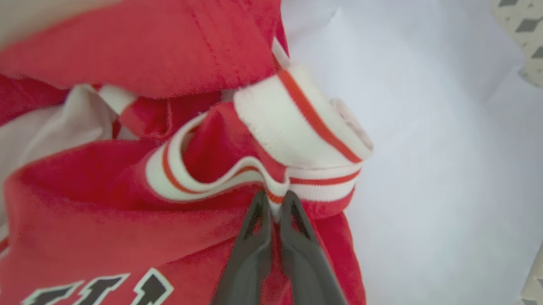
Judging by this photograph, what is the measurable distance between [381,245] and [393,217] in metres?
0.018

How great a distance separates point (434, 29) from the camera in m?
0.140

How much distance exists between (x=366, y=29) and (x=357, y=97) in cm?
3.6

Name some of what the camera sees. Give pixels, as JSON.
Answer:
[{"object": "clothing", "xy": [139, 231]}]

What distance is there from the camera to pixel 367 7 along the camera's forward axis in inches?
5.81

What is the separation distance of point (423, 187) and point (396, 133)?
0.035 m

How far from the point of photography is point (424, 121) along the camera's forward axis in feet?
0.500

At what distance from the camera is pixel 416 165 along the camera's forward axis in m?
0.153

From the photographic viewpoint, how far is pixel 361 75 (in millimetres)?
155

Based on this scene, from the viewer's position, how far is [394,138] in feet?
0.509

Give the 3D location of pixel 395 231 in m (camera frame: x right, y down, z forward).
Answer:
(0.072, 0.046, 0.152)

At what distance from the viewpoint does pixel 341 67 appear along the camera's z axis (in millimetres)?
156

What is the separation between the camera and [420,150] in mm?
153

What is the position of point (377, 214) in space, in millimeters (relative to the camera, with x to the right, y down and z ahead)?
(62, 36, 153)

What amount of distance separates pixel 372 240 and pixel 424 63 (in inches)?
4.04
